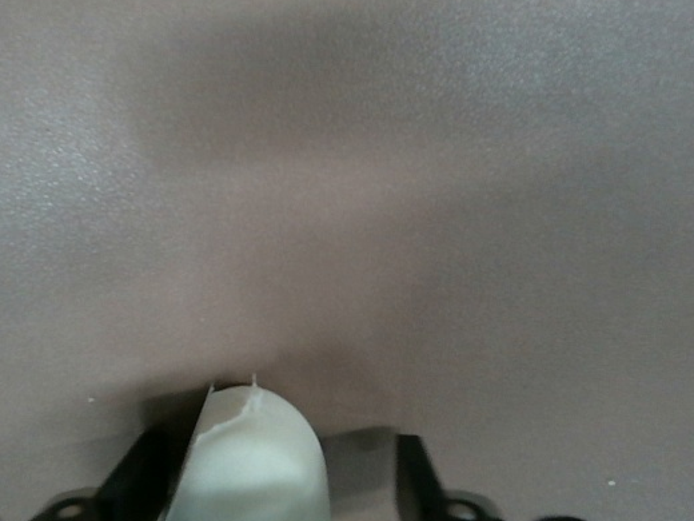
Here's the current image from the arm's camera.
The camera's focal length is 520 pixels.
How far does the bun located at <258, 501> sit from the gripper fingertips in centimetres? Roughly 5.1 centimeters.
